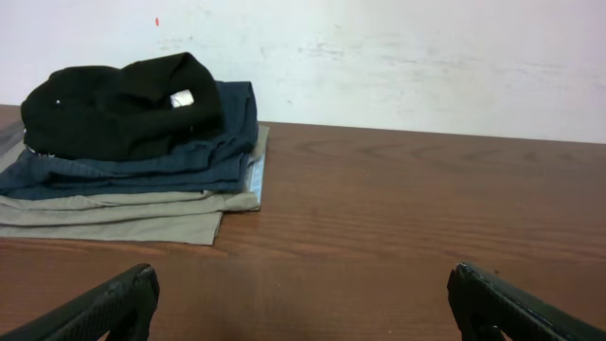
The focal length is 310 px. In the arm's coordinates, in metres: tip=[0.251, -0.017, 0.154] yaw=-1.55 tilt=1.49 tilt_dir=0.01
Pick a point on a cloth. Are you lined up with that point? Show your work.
Cloth: at (99, 115)
Spot straight below the gripper: below the image
Gap right in the image ~ -0.237 m
Gap up in the image ~ 0.281 m
Image right, in the arm's axes = (cos(yaw), sin(yaw)) = (cos(-1.55), sin(-1.55)) = (0.021, -1.000)
Image up, in the arm's axes = (-sin(yaw), cos(yaw)) = (1.000, 0.021)
Move = gap right * image right + gap up * image up = -0.237 * (0.021, -1.000) + 0.281 * (1.000, 0.021) = (0.276, 0.243) m
Goal = tip + move = (0.251, -0.017) + (0.276, 0.243) = (0.527, 0.226) m
Distance to move = sqrt(0.276**2 + 0.243**2) = 0.368 m
Lined up (within 0.02 m)? 0.368 >= 0.02, so no
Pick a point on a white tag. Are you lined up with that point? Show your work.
White tag: at (182, 99)
Spot straight below the gripper: below the image
Gap right in the image ~ -0.161 m
Gap up in the image ~ 0.344 m
Image right, in the arm's axes = (cos(yaw), sin(yaw)) = (cos(-1.55), sin(-1.55)) = (0.021, -1.000)
Image up, in the arm's axes = (-sin(yaw), cos(yaw)) = (1.000, 0.021)
Move = gap right * image right + gap up * image up = -0.161 * (0.021, -1.000) + 0.344 * (1.000, 0.021) = (0.341, 0.168) m
Goal = tip + move = (0.251, -0.017) + (0.341, 0.168) = (0.592, 0.151) m
Distance to move = sqrt(0.341**2 + 0.168**2) = 0.380 m
Lined up (within 0.02 m)? 0.380 >= 0.02, so no
